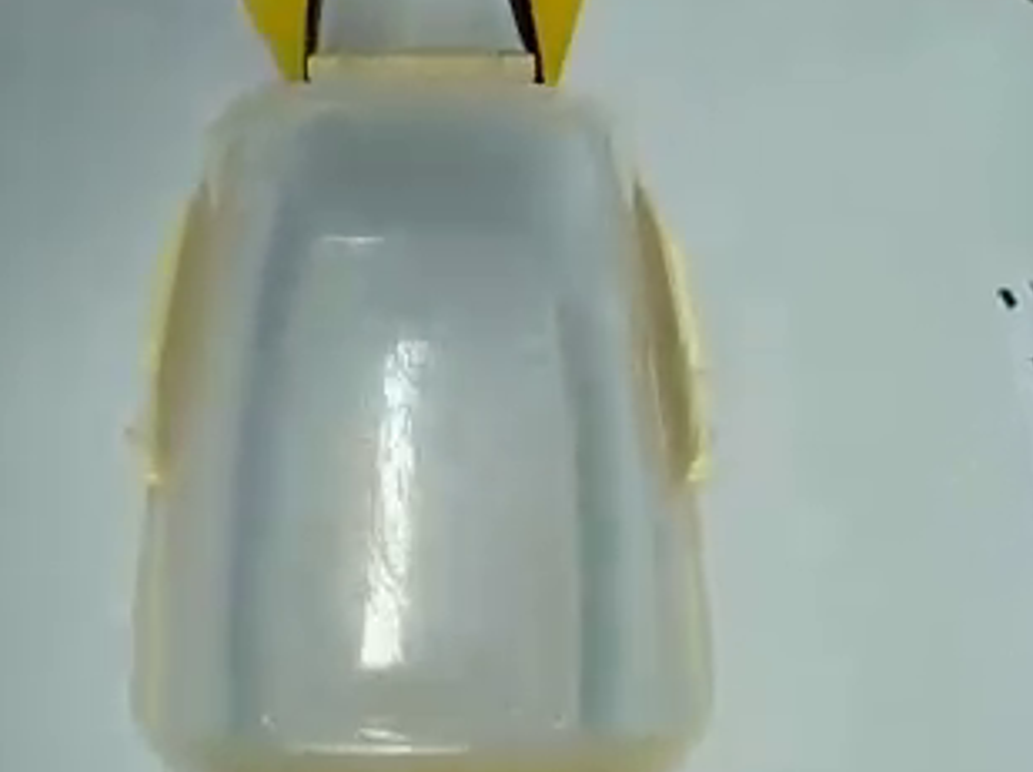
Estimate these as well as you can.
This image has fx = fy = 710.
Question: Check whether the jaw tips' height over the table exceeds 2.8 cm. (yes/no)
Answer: yes

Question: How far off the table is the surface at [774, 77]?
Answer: around 0.0 cm

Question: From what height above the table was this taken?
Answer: around 19.8 cm

